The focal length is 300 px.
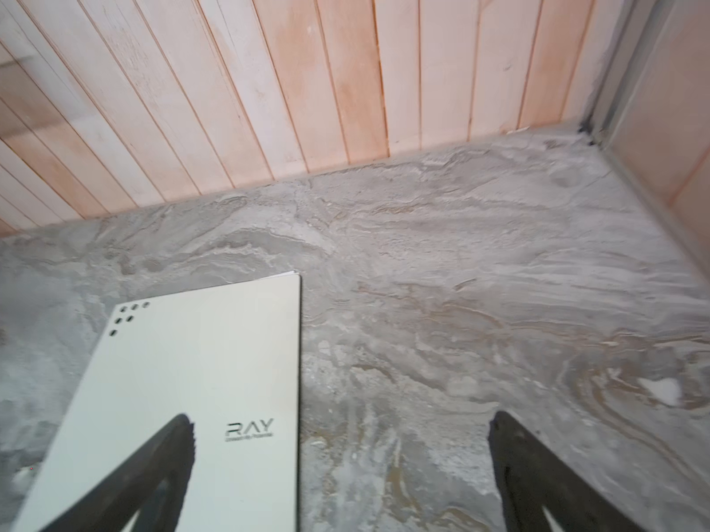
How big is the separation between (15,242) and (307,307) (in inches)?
26.33

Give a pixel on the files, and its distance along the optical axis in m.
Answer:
[289,280], 0.349 m

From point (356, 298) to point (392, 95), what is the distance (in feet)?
0.922

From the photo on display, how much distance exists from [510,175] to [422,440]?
0.305m

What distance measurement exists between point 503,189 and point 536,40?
0.594 ft

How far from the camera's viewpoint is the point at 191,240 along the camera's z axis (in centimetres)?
43.6

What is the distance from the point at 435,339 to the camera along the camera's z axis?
0.275 m

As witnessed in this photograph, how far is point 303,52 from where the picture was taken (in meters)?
0.380

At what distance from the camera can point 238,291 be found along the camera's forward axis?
35.5 centimetres

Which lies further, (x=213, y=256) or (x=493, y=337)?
(x=213, y=256)

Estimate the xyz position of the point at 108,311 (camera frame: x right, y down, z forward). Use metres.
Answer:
(-0.331, 0.057, 0.381)

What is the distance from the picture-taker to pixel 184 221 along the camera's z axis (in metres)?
0.467

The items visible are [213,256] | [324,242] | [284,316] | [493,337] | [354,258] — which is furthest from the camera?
[213,256]

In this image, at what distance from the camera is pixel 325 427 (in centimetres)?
24.9

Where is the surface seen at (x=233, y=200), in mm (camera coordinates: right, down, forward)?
(-199, -101, 473)

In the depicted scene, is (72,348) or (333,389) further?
(72,348)

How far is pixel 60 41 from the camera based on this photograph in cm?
36.3

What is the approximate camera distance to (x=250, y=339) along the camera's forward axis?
311 mm
